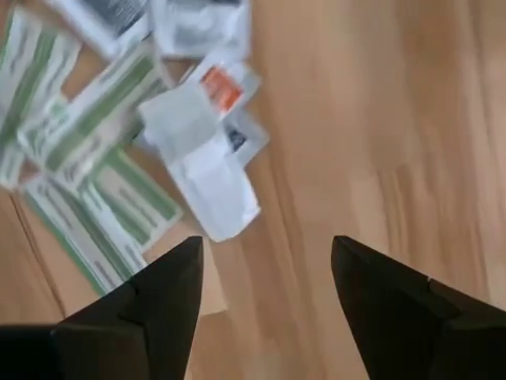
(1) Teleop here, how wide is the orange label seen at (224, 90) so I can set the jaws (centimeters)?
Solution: 2.1 centimeters
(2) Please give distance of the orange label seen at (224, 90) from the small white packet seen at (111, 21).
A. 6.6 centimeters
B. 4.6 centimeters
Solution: A.
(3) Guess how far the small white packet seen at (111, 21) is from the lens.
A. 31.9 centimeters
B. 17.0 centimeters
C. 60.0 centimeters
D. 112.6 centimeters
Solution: B.
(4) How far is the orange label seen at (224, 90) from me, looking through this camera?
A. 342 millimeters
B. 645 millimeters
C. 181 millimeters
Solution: C.
